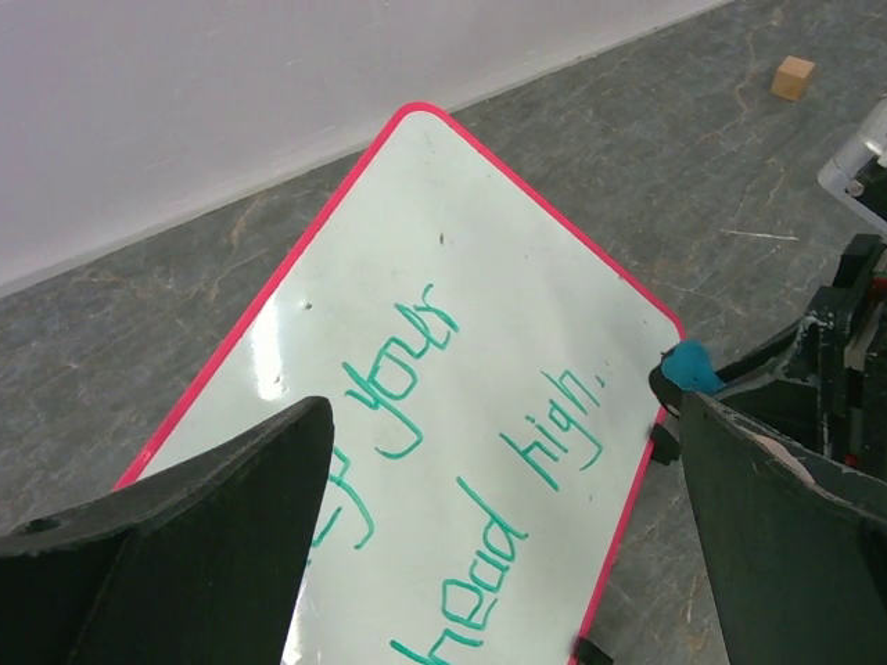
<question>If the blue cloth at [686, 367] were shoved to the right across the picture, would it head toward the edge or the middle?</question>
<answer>the edge</answer>
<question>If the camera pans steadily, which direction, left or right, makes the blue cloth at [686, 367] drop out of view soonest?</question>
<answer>left</answer>
